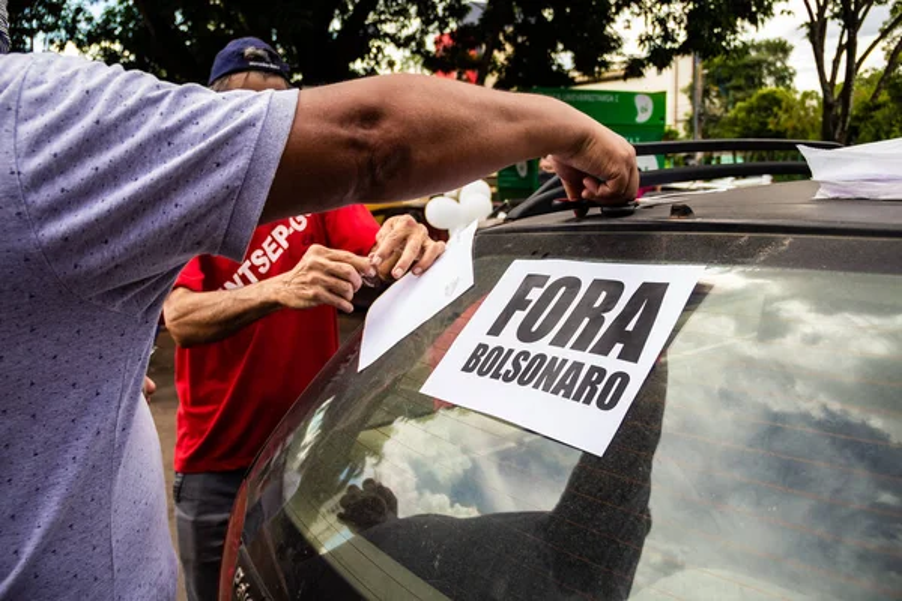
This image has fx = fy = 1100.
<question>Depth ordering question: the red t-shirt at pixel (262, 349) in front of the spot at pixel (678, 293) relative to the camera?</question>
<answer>Nope.</answer>
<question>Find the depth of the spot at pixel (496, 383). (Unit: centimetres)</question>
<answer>Roughly 152.1 centimetres from the viewpoint.</answer>
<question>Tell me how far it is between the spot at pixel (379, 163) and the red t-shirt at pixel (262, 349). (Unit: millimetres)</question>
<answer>About 937 millimetres.</answer>
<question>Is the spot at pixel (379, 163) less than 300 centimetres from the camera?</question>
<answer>Yep.</answer>
